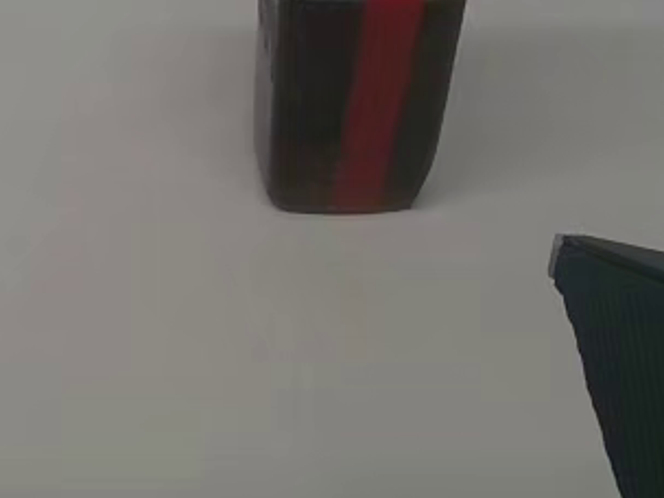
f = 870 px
Q1. Which has the larger distance to the camera, point [167, 136] or point [400, 324]?
A1. Point [167, 136].

Q2. How long would a straight line from point [167, 136] to point [180, 129] be?
A2. Approximately 0.2 inches.

Q3. Which object lies further away from the lens, point [180, 129] or point [588, 365]?
A3. Point [180, 129].

Q4. Distance of point [337, 105] from camera < 4.3 inches? Yes or no?
A4. No.

Q5. What is the depth value of point [234, 370]?
A5. Approximately 7.4 inches.

Q6. What's the depth of point [317, 73] in this frame?
A6. Approximately 7.7 inches.

